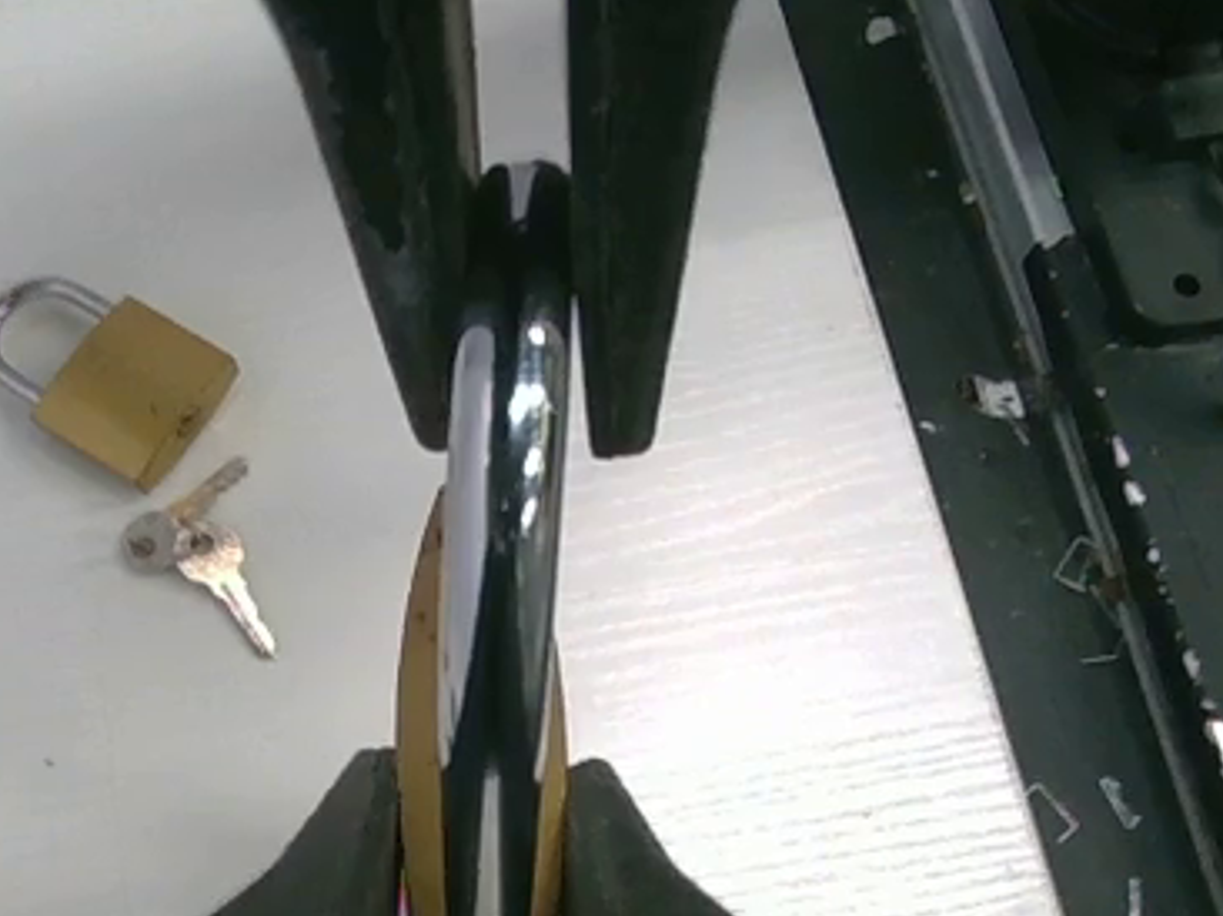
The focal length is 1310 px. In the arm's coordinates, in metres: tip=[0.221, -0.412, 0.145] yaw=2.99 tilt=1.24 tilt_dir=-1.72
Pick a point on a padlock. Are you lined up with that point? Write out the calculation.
Padlock: at (145, 382)
Going straight down, the gripper lands at: (478, 783)
Gap right in the picture: about -0.077 m
Gap up in the picture: about 0.117 m
Picture right, in the arm's axes = (cos(yaw), sin(yaw)) = (cos(2.99), sin(2.99)) = (-0.989, 0.151)
Picture up, in the arm's axes = (-sin(yaw), cos(yaw)) = (-0.151, -0.989)
Move = gap right * picture right + gap up * picture up = -0.077 * (-0.989, 0.151) + 0.117 * (-0.151, -0.989) = (0.058, -0.127) m
Target = tip + move = (0.221, -0.412) + (0.058, -0.127) = (0.279, -0.539) m
Distance to move = sqrt(0.058^2 + (-0.127)^2) = 0.140 m
Lined up (within 0.02 m)? 0.140 >= 0.02, so no
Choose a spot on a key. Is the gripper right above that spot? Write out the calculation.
Key: at (212, 553)
Going straight down, the gripper lands at: (478, 783)
Gap right in the picture: about -0.062 m
Gap up in the picture: about 0.081 m
Picture right, in the arm's axes = (cos(yaw), sin(yaw)) = (cos(2.99), sin(2.99)) = (-0.989, 0.151)
Picture up, in the arm's axes = (-sin(yaw), cos(yaw)) = (-0.151, -0.989)
Move = gap right * picture right + gap up * picture up = -0.062 * (-0.989, 0.151) + 0.081 * (-0.151, -0.989) = (0.049, -0.089) m
Target = tip + move = (0.221, -0.412) + (0.049, -0.089) = (0.270, -0.501) m
Distance to move = sqrt(0.049^2 + (-0.089)^2) = 0.102 m
Lined up (within 0.02 m)? 0.102 >= 0.02, so no
